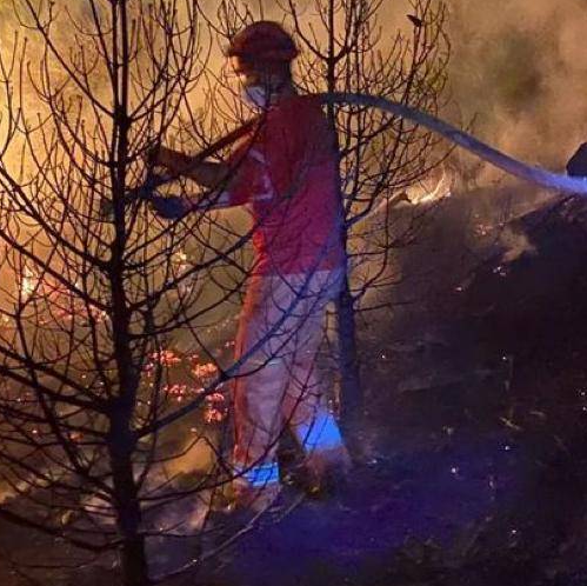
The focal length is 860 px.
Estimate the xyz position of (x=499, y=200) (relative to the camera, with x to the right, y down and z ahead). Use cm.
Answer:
(280, -127, 1179)

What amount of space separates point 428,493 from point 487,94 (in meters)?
21.0

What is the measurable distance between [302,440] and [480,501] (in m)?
1.18

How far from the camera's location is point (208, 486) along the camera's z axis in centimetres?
370

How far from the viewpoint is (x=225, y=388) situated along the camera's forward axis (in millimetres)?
7237

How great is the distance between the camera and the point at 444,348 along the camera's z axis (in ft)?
26.8

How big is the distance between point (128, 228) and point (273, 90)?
1.58m

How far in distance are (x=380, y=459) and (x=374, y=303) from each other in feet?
12.1

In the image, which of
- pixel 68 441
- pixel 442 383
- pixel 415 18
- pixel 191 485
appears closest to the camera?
pixel 68 441

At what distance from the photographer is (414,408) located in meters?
7.14

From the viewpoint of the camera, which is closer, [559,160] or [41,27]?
[41,27]

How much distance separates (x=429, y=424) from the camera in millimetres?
6851

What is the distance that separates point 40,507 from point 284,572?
2.18 meters

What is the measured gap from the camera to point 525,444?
6202mm

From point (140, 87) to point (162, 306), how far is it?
354 inches

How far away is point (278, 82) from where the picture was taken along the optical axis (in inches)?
184

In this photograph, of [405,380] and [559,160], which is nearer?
[405,380]

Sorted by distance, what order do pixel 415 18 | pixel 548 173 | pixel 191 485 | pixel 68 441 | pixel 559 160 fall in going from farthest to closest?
pixel 559 160
pixel 191 485
pixel 415 18
pixel 548 173
pixel 68 441

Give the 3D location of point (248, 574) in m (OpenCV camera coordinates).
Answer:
(-0.25, 1.58, 4.98)

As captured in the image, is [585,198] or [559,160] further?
[559,160]

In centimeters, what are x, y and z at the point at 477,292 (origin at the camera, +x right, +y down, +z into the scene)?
(183, -1, 869)

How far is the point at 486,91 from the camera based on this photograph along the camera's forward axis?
82.1 ft

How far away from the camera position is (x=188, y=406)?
149 inches
